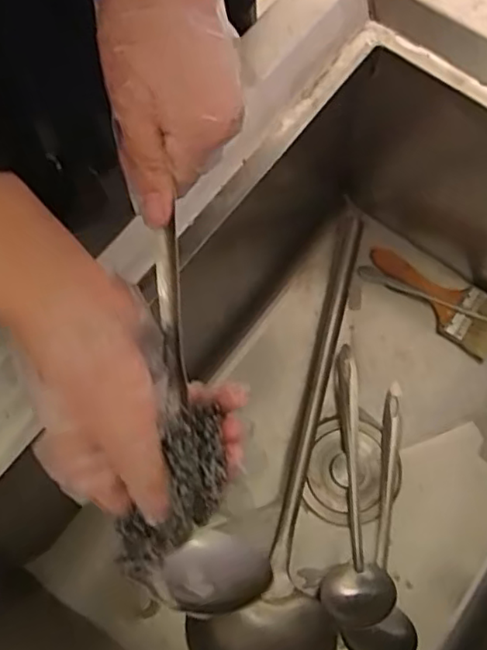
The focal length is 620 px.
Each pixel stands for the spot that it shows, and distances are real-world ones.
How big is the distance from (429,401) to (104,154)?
44.0 centimetres

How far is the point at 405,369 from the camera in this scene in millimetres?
687

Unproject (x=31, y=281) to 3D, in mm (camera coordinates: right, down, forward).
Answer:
(-86, -18, 257)

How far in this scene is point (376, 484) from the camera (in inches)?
24.98

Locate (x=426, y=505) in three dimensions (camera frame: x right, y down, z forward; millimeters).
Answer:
(191, 188, 634)

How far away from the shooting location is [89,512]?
588mm

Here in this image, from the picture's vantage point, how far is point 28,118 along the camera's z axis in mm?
406

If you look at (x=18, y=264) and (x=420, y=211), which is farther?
(x=420, y=211)

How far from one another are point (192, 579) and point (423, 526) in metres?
0.418

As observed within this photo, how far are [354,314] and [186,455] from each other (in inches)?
18.68

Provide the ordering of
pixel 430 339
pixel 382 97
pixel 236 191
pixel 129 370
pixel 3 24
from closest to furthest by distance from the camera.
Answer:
pixel 129 370 → pixel 3 24 → pixel 236 191 → pixel 382 97 → pixel 430 339

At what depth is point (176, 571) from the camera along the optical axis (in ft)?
0.913

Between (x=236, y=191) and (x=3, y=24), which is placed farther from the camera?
(x=236, y=191)

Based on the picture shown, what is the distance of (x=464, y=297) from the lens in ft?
2.253

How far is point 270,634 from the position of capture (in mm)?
551

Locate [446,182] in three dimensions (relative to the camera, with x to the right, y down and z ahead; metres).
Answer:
(0.203, -0.142, 0.607)

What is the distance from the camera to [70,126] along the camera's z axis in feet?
1.359

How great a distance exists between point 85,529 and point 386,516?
295mm

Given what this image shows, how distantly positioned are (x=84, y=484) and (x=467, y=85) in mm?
431

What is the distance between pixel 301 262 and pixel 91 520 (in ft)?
1.151

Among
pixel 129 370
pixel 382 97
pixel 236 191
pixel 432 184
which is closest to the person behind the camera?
pixel 129 370

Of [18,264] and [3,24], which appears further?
[3,24]

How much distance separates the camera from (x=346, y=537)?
62.2 cm
